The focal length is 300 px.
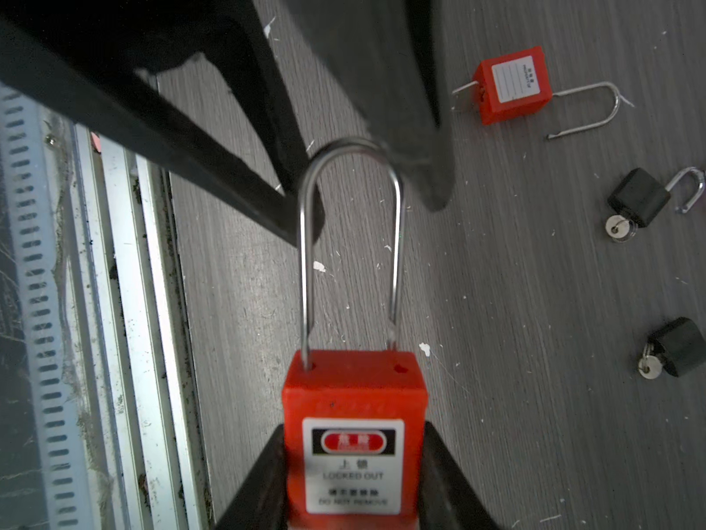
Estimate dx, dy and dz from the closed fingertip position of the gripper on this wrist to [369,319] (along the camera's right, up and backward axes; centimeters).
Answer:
(1.4, 1.0, -14.6)

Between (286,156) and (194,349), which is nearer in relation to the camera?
(286,156)

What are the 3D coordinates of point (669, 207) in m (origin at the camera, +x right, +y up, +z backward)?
(0.245, 0.041, -0.231)

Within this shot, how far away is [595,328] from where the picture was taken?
23.1 cm

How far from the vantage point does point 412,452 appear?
0.08 meters

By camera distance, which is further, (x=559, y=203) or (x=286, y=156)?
(x=559, y=203)

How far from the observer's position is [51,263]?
0.824ft

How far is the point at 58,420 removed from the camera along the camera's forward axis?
0.810ft

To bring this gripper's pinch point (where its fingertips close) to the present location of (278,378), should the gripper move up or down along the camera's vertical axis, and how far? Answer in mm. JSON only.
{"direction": "down", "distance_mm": 36}

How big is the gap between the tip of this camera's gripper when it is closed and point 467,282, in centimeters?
17.4

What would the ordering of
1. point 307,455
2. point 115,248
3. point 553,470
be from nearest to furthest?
point 307,455, point 553,470, point 115,248

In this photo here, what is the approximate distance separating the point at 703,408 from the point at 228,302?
37.8 cm

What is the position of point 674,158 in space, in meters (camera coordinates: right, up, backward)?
(0.250, 0.077, -0.231)

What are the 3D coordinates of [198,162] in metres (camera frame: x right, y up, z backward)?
(-0.038, 0.024, -0.073)

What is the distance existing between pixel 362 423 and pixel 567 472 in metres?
0.25

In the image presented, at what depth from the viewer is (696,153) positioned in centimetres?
23.0

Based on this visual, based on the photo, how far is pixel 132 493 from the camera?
24.4 centimetres

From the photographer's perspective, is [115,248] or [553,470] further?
[115,248]

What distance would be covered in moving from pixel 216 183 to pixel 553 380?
26.8cm

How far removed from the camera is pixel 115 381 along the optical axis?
9.77 inches

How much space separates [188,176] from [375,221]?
177 mm

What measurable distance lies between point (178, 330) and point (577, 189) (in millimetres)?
342

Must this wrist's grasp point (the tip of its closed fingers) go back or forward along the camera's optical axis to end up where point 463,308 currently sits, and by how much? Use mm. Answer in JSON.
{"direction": "forward", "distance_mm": 143}

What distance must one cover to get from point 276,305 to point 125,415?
0.504 ft

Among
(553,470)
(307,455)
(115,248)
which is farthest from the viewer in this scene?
(115,248)

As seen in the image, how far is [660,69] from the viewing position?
0.767 ft

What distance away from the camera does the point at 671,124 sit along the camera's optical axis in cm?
23.2
